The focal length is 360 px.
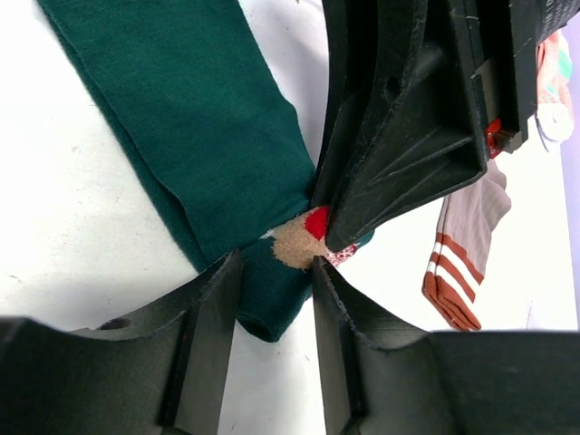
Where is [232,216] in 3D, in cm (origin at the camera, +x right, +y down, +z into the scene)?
(-2.5, -0.2, 15.8)

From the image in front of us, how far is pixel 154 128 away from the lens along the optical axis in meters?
0.142

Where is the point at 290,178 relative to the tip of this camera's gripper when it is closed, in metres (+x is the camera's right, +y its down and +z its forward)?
(0.007, -0.038, 0.027)

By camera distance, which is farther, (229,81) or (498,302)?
(498,302)

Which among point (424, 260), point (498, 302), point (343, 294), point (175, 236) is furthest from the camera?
point (498, 302)

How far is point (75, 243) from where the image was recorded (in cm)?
12.2

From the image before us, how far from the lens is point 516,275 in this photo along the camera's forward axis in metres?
0.401

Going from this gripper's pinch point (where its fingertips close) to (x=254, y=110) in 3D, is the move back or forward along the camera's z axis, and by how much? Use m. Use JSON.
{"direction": "forward", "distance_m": 0.023}

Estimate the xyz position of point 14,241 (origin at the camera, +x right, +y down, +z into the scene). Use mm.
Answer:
(-87, 7, 111)

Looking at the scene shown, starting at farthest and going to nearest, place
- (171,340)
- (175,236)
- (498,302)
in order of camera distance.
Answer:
(498,302) > (175,236) > (171,340)

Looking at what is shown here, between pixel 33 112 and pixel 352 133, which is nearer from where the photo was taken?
pixel 33 112

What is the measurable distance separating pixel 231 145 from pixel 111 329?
10.9 cm

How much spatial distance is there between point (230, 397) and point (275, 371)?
2.6 centimetres

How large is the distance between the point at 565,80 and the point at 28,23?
0.727 m

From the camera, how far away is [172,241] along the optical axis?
0.145 metres

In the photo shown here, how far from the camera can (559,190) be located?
56.5cm

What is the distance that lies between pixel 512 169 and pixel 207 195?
1.364 ft

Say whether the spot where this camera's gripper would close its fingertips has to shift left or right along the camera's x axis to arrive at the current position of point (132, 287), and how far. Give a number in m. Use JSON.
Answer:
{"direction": "left", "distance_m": 0.053}

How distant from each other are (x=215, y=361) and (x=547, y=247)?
0.551 meters

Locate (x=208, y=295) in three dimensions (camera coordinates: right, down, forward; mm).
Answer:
(-21, 21, 96)

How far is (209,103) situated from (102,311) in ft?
0.311

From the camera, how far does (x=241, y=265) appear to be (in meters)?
0.151

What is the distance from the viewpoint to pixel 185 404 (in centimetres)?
7.4

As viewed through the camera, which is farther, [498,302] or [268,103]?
[498,302]

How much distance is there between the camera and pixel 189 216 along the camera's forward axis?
0.478 feet

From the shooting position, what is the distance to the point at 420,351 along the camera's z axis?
0.117 feet

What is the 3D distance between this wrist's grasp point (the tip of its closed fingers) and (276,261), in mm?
9
